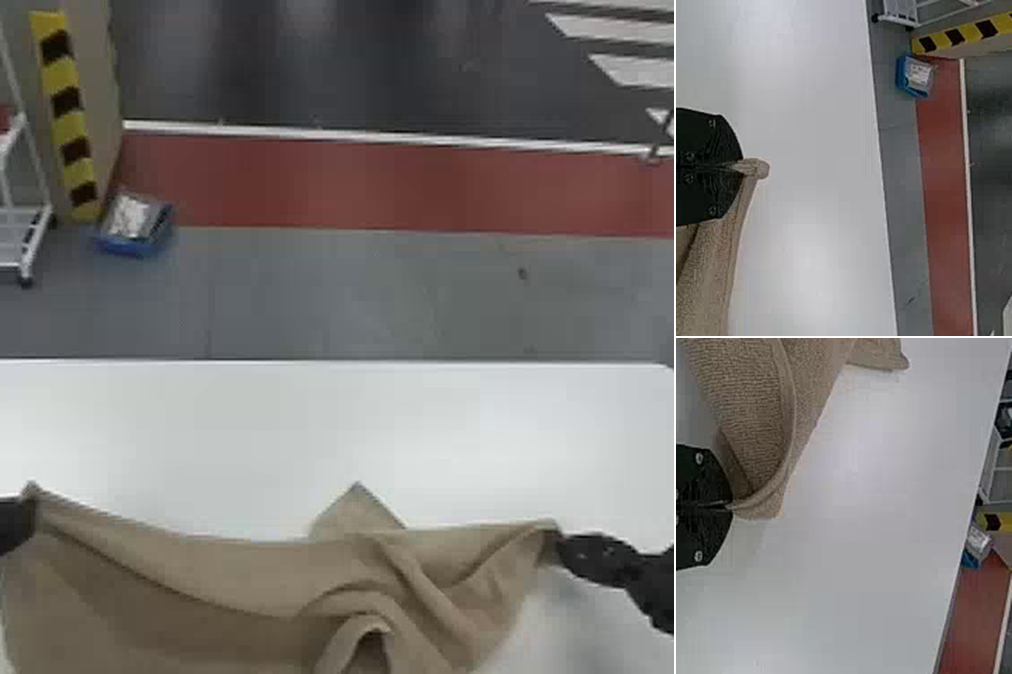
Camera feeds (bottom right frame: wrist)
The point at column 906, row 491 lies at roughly 37 cm from the camera.
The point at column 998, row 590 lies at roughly 260 cm from the camera.
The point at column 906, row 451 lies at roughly 37 cm from the camera.
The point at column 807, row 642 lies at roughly 27 cm from the camera.
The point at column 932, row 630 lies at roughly 40 cm from the camera.
